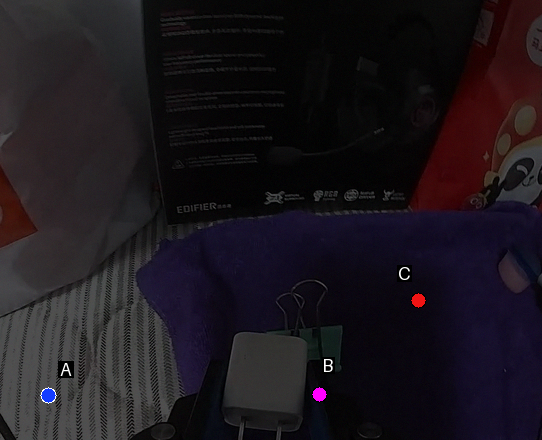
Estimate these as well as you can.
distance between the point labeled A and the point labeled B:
16 cm
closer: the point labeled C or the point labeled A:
The point labeled A
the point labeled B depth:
9 cm
